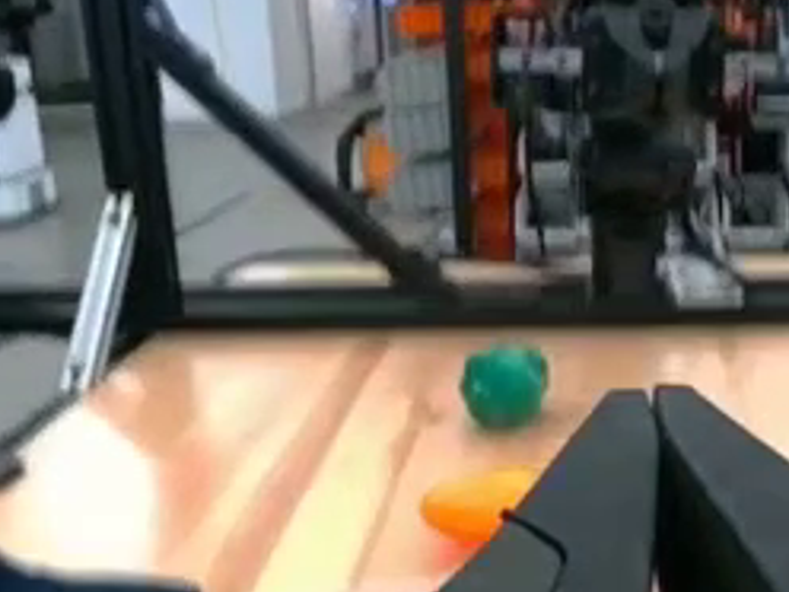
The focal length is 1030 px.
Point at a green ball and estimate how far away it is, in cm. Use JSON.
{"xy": [510, 370], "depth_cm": 58.1}
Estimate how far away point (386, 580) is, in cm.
45.1
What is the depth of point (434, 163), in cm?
242.7
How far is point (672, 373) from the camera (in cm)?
65.0
